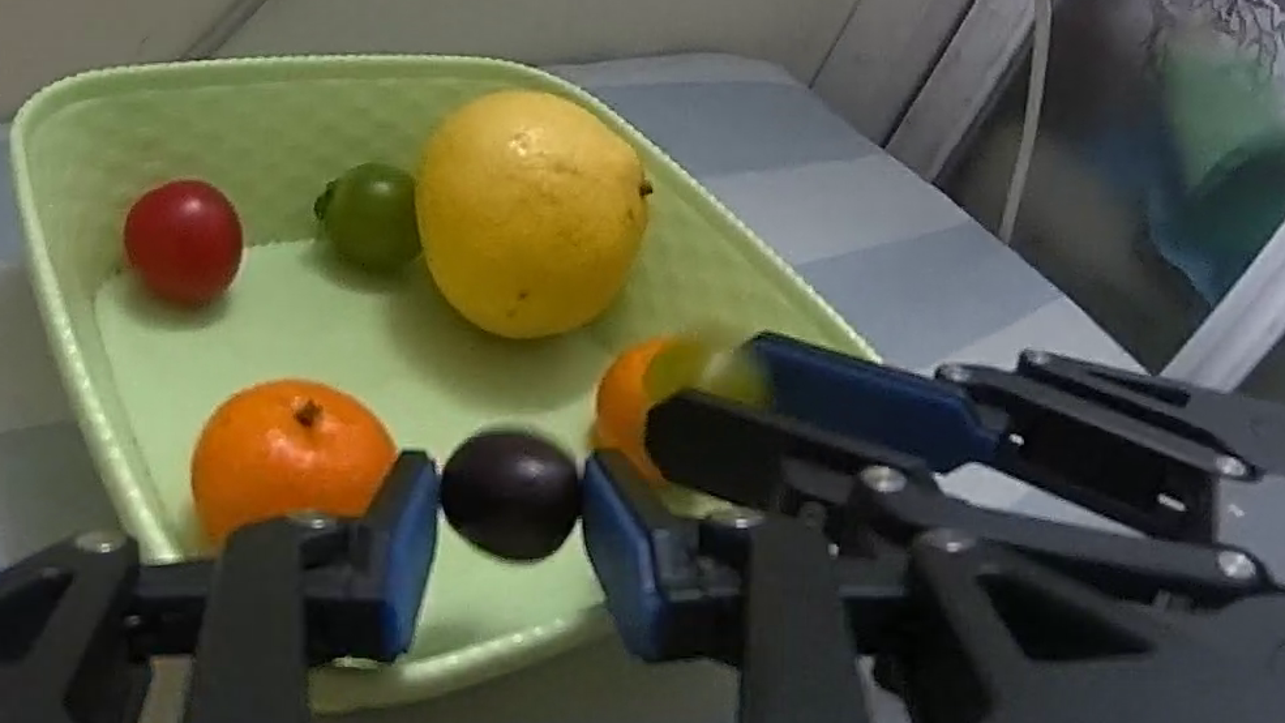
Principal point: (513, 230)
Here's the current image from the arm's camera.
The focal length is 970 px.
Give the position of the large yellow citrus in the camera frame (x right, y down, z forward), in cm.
(0.0, -1.2, 23.3)

